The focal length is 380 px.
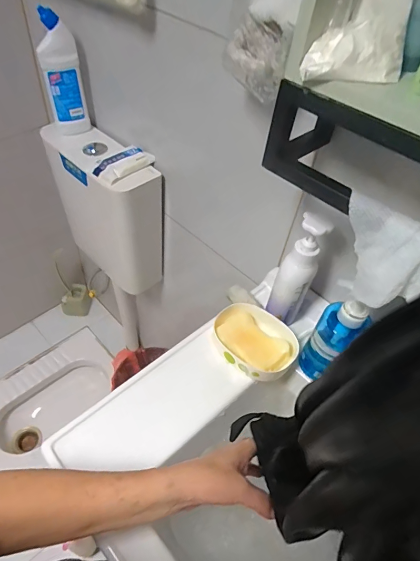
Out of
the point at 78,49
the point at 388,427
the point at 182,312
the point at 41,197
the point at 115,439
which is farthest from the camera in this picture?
the point at 182,312

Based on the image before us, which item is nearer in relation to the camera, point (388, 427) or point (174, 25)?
point (388, 427)

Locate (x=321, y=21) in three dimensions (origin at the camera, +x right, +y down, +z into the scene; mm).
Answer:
(103, -242, 376)

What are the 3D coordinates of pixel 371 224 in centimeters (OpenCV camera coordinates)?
(16.8, -5.7, 40.9)

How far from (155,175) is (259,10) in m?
0.461

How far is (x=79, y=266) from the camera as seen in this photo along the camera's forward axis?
5.279 feet

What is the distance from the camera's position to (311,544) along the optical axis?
1.724ft

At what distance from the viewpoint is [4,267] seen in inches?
59.99

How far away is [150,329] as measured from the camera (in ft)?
5.344

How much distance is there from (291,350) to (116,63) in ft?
2.396

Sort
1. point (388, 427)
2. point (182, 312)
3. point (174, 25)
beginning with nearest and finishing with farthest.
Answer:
1. point (388, 427)
2. point (174, 25)
3. point (182, 312)

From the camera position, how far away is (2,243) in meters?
1.453

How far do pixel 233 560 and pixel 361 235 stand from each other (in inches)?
18.77

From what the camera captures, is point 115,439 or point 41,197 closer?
point 115,439

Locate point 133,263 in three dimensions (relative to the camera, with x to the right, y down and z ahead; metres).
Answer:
(-0.230, -0.047, 1.117)

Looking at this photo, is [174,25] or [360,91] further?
[174,25]

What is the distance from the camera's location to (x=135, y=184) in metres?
0.829

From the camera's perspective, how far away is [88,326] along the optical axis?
1723 millimetres

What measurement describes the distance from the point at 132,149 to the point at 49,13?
30.0cm

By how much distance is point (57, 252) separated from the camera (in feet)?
5.049

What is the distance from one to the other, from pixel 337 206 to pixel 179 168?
53.0cm

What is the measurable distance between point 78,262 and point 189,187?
2.937ft

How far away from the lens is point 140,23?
0.720 meters
